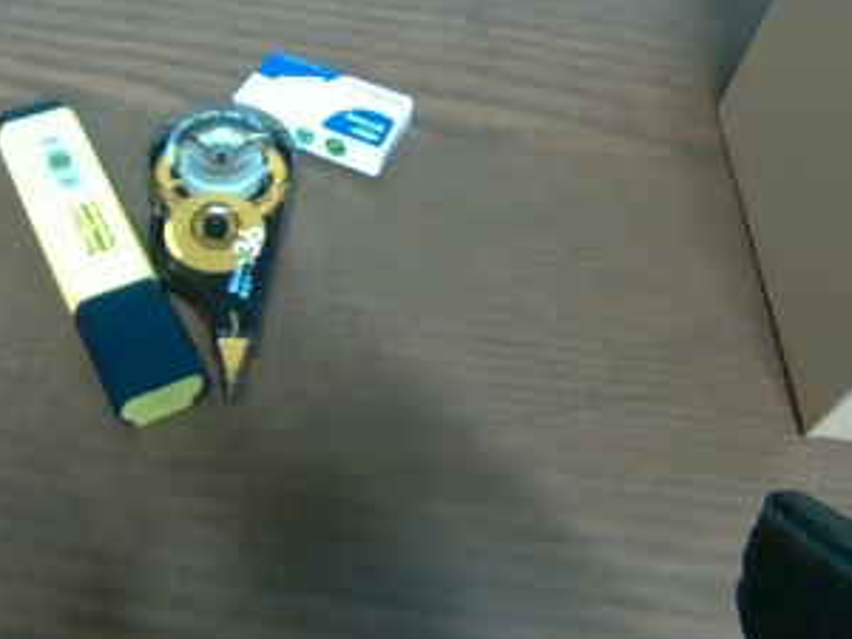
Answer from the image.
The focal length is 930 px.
Edge to edge, the yellow highlighter at (146, 359) spans 2.4 cm.
The yellow highlighter at (146, 359) has a depth from the camera of 23.5 cm.
